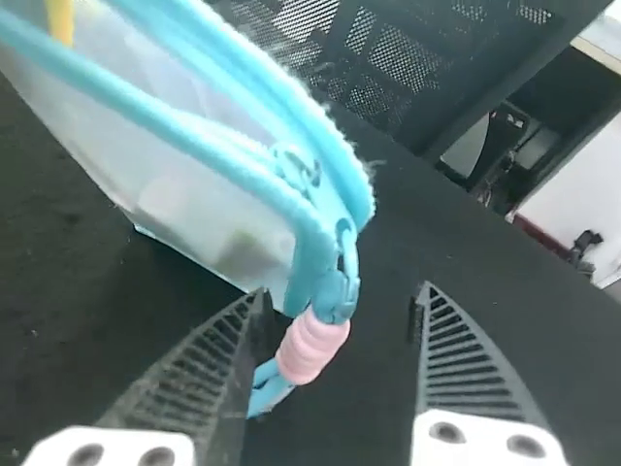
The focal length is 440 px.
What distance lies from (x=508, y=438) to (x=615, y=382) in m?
0.34

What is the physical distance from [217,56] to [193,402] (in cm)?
7.4

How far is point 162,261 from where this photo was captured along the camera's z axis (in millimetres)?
270

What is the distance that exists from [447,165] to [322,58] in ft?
0.88

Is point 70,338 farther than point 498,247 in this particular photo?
No

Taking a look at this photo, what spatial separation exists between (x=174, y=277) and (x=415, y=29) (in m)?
0.33

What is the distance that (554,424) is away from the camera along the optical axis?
0.29 metres

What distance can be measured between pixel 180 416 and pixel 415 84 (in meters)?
0.44

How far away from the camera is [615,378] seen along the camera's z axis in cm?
34.0

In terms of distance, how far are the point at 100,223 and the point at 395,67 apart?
334 mm

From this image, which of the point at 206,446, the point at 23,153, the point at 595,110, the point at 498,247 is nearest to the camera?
the point at 206,446

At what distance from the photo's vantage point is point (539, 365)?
322 millimetres

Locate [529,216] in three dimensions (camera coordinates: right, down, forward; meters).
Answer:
(0.786, -0.040, 1.553)

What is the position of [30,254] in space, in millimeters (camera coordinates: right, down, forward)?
(-152, 15, 244)

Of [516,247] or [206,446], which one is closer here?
[206,446]

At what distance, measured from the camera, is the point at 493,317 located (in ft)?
1.10

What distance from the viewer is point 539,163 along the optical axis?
1.44 m

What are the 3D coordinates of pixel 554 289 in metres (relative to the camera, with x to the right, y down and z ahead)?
(0.215, 0.054, 0.382)

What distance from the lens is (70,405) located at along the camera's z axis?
0.21m

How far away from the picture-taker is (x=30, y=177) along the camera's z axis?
0.900 feet

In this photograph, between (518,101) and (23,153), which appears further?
(518,101)

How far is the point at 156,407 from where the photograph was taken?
0.09 meters

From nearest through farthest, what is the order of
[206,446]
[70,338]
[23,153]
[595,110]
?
[206,446], [70,338], [23,153], [595,110]
